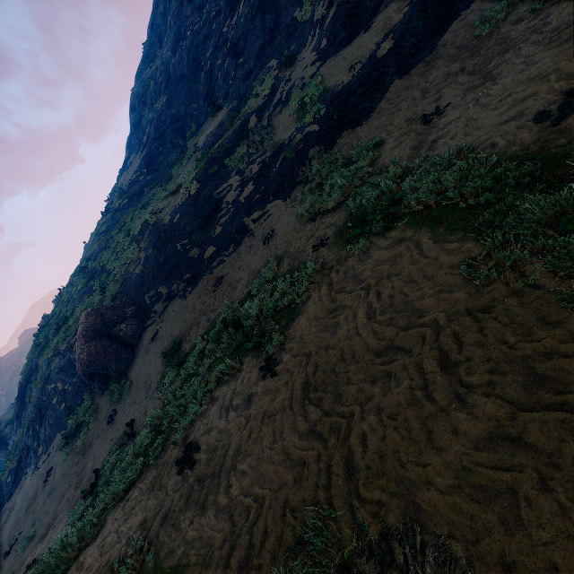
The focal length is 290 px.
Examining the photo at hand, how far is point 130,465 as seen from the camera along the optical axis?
6.91 meters

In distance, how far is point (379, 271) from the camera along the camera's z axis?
449 cm

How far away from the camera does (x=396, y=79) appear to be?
8.76 meters

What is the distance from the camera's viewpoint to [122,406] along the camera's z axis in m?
11.3

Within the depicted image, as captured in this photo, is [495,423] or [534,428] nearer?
[534,428]

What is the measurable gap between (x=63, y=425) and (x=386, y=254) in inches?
739

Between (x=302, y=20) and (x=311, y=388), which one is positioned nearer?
(x=311, y=388)

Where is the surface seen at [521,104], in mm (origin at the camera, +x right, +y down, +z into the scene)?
(3562, -2772, 4359)

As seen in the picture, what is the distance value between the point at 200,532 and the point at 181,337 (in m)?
7.77

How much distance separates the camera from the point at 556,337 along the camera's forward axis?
2250 mm

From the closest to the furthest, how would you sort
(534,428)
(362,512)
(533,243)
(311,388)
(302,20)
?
(534,428) < (362,512) < (533,243) < (311,388) < (302,20)

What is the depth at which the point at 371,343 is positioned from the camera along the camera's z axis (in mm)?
3701

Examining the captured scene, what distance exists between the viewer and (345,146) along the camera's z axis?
30.5 ft

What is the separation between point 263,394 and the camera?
477cm

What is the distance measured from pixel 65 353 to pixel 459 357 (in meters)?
21.3

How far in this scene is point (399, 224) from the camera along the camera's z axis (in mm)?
4805

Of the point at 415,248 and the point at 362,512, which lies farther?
the point at 415,248

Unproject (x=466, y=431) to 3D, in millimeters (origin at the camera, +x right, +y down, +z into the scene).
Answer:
(1464, 1179, 2336)

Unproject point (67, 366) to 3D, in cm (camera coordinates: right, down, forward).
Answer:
(-1274, 461, 1667)

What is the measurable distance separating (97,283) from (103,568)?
61.8ft

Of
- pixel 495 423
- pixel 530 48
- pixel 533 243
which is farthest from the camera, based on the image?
pixel 530 48

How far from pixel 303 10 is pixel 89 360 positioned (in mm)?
19035

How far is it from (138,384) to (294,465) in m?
10.0
